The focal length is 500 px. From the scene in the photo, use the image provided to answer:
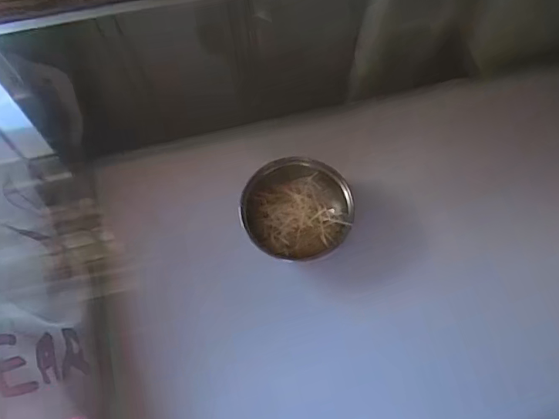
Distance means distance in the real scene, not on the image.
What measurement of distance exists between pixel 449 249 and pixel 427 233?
5.2cm

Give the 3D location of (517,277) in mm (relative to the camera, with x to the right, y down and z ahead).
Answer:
(426, 122, 884)

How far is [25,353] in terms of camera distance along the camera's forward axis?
49.8 centimetres

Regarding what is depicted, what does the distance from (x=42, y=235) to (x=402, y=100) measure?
69.8cm

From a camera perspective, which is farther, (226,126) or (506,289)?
(226,126)

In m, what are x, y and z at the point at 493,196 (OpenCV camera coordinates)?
(0.403, -0.025, 0.932)

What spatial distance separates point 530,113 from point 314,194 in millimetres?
469

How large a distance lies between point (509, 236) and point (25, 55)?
2.683 ft

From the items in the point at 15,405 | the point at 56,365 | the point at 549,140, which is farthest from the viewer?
the point at 549,140

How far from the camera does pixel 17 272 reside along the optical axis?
0.557 m

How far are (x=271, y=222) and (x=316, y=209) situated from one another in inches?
2.60

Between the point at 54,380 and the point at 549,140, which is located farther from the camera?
the point at 549,140

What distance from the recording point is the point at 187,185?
838 millimetres

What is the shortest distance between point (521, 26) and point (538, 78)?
95 mm

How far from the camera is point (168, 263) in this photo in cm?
77.6

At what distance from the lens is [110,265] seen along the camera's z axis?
0.709 meters

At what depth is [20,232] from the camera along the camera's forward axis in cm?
57.9

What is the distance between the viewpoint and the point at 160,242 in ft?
2.528

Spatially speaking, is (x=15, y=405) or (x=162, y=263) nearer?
(x=15, y=405)

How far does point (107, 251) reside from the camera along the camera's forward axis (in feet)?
2.334

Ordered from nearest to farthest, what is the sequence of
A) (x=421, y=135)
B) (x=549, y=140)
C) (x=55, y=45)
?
1. (x=55, y=45)
2. (x=549, y=140)
3. (x=421, y=135)

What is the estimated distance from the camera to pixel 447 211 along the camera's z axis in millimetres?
954

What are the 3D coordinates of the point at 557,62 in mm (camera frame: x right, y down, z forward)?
(477, -254, 847)
